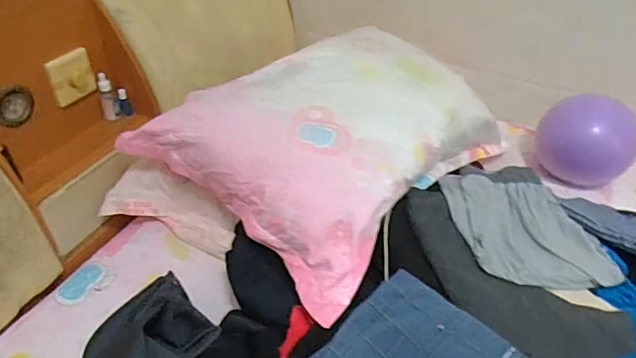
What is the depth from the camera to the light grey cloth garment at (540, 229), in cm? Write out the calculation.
Opposite edges: (439, 180), (625, 278)
Actual size parallel to the image plane: about 33.7 cm
Size in pixels = sqrt((625 - 439)^2 + (278 - 180)^2) = 210 px
Focal length: about 480 px
Depth = focal length * actual size / size in pixels = 480 * 33.7 / 210 = 77.0 cm
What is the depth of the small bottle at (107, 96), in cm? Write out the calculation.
Opposite edges: (102, 71), (113, 121)
Actual size parallel to the image plane: about 10.3 cm
Size in pixels = sqrt((113 - 102)^2 + (121 - 71)^2) = 51 px
Depth = focal length * actual size / size in pixels = 480 * 10.3 / 51 = 96.9 cm
